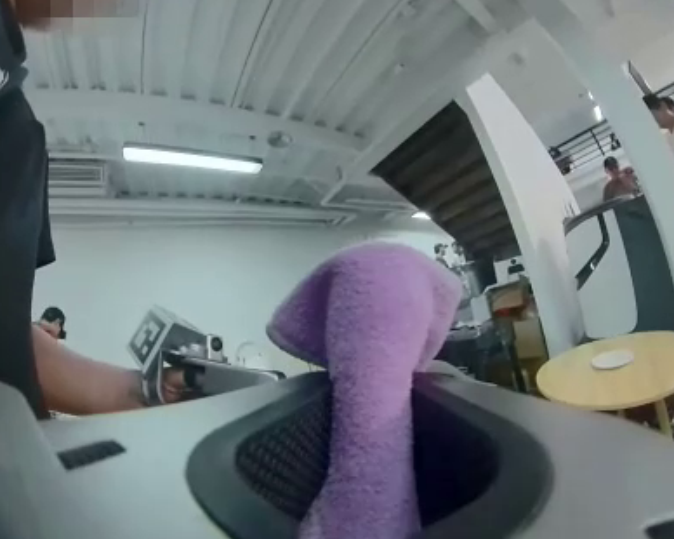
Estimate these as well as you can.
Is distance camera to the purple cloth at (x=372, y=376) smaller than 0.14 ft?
nope

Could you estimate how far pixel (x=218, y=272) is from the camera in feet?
11.0

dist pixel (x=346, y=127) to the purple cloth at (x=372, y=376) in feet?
8.8

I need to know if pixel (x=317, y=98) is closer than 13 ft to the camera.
yep

